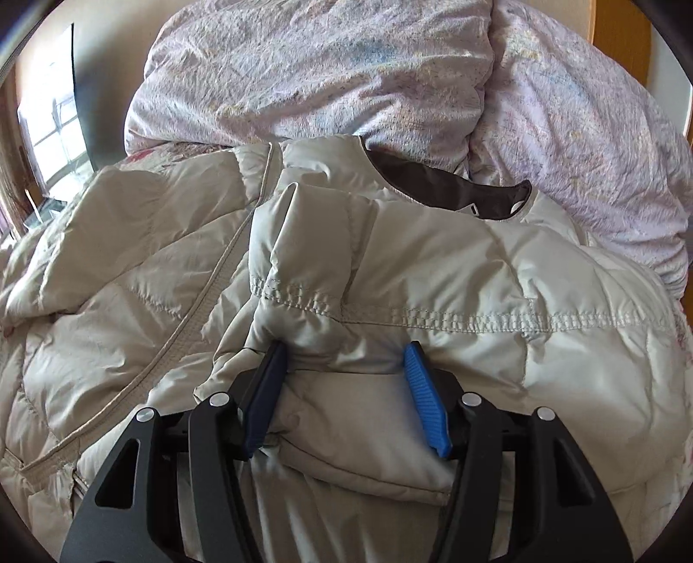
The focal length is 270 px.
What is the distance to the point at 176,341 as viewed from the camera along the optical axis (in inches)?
4.27

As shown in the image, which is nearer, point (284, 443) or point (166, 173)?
point (284, 443)

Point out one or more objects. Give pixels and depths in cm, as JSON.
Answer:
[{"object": "crumpled lilac duvet", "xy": [346, 64], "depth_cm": 24.5}, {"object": "cream puffer jacket", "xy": [433, 268], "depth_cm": 12.4}]

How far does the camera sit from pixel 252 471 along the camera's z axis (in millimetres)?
80

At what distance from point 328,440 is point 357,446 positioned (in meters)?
0.01

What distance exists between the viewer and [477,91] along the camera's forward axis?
0.24 meters

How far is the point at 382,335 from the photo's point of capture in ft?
0.39

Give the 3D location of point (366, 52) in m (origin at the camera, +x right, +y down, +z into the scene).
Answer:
(0.025, -0.274, 0.231)

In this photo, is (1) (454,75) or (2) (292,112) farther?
(2) (292,112)

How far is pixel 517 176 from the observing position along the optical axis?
26.3 cm

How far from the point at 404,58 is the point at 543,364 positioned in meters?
0.32

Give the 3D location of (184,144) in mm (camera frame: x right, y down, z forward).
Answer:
(-267, -227, 340)

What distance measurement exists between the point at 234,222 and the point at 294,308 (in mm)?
107

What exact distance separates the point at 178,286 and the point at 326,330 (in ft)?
0.31

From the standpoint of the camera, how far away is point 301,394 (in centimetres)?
10.6

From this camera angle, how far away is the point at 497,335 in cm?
11.1

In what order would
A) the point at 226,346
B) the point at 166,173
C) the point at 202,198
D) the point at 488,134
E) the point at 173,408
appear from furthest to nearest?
1. the point at 488,134
2. the point at 166,173
3. the point at 202,198
4. the point at 226,346
5. the point at 173,408

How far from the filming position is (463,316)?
0.387 feet
